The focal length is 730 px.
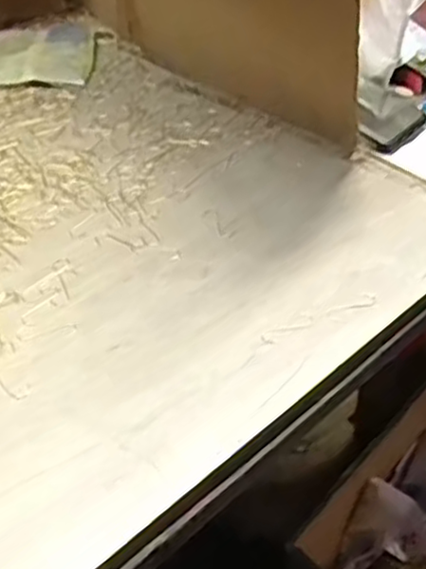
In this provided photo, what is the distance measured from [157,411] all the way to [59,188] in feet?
0.94

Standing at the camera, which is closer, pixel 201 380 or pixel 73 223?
pixel 201 380

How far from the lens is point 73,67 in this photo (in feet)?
2.80

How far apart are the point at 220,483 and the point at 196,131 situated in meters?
0.42

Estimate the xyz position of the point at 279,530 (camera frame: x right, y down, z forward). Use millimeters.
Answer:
(81, 301, 876)

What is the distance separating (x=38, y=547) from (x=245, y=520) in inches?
19.70

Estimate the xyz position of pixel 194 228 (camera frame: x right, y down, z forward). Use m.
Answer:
(-0.016, -0.048, 0.629)

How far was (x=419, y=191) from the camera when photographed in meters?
0.66

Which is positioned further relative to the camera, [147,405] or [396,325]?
[396,325]

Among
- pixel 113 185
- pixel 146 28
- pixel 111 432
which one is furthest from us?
pixel 146 28

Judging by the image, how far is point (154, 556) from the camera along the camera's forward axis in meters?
0.42

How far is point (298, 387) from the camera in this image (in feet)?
1.59

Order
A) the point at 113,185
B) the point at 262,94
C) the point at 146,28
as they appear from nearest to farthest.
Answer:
the point at 113,185, the point at 262,94, the point at 146,28

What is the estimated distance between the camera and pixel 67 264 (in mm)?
599

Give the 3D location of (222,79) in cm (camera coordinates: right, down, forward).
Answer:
(1.2, -22.9, 82.3)

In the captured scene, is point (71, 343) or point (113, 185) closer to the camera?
point (71, 343)

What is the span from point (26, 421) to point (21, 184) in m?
0.28

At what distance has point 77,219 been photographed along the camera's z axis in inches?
25.38

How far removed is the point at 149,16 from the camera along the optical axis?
86.0 centimetres

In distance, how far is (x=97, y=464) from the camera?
0.45 m

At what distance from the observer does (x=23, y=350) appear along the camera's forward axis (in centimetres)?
52.8

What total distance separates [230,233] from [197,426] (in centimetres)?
20.7

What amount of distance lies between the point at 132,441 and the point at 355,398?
0.48 meters
